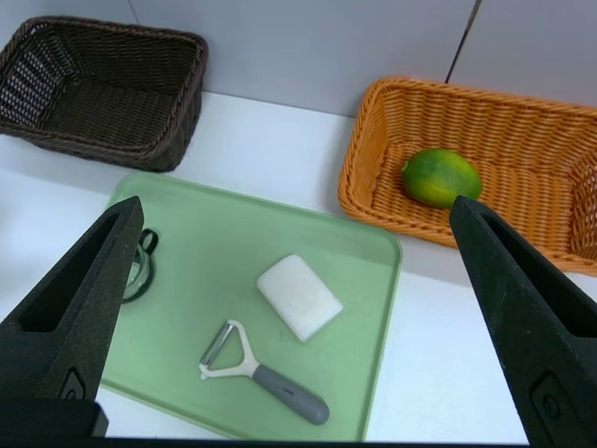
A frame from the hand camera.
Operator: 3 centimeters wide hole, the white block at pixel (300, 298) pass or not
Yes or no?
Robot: no
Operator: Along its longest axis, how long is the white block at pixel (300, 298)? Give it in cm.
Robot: approx. 8.7 centimeters
